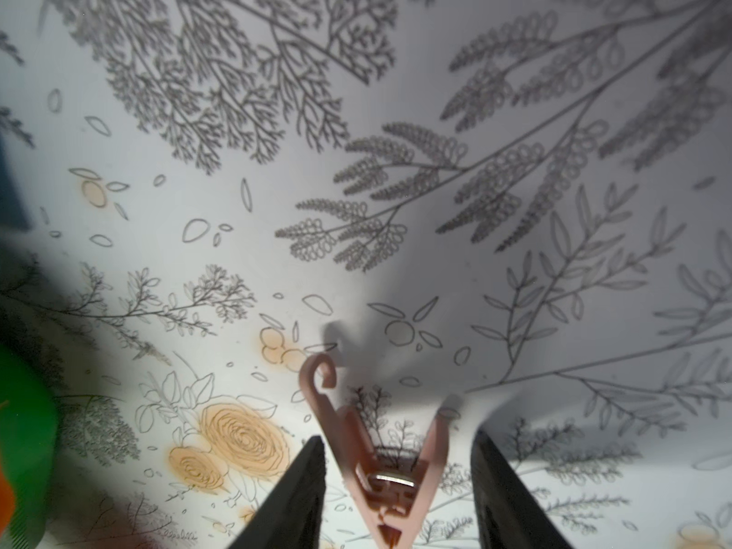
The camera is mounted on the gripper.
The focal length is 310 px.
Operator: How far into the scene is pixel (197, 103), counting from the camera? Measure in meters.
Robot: Around 0.074 m.
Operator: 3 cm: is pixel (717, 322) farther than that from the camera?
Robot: yes
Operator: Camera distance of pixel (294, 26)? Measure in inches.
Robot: Somewhere near 2.4 in.
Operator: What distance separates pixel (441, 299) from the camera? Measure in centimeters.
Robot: Close to 7.5 cm.
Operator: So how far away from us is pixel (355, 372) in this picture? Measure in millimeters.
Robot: Close to 94 mm.
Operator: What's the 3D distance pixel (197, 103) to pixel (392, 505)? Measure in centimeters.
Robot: They're about 12.0 cm apart.
